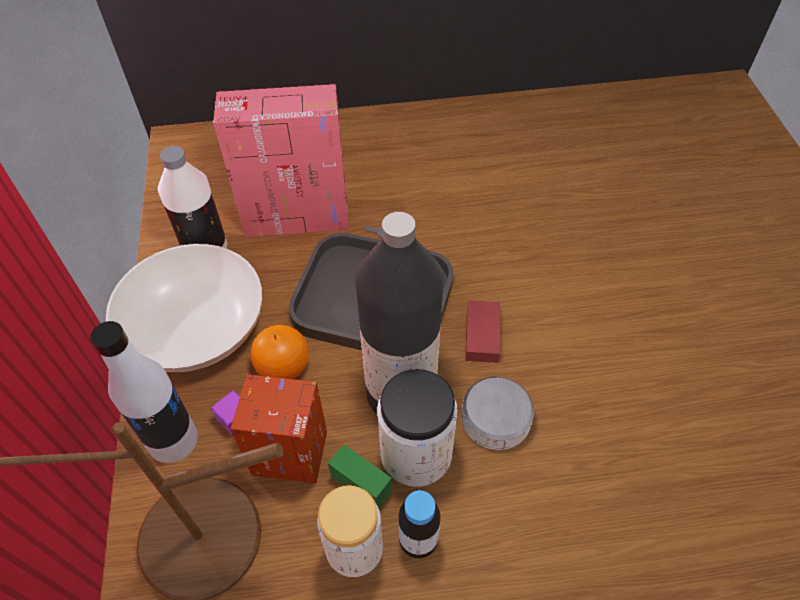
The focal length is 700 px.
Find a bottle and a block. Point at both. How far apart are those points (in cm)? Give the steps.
Bottle: at (189, 201), depth ≈ 90.9 cm
Block: at (483, 331), depth ≈ 90.7 cm
Difference in the image plane ≈ 41.9 cm
Depth difference = 90.9 − 90.7 = 0.2 cm
Straight-line distance = √(difference in the image plane² + depth difference²) = √(41.9² + 0.2²) = 41.9 cm
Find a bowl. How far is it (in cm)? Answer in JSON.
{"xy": [187, 305], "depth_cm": 95.9}
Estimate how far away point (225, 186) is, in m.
1.102
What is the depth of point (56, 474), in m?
1.302
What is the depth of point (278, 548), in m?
0.767
